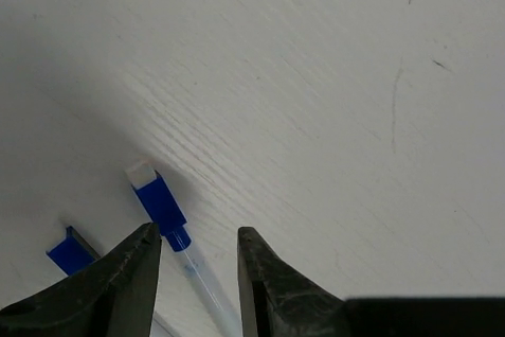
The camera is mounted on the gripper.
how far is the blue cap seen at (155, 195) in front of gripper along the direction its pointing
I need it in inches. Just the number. 0.8
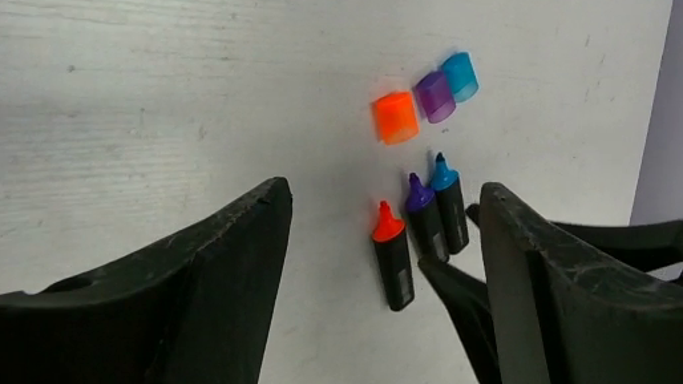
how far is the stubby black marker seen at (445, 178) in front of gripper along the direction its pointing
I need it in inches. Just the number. 5.8
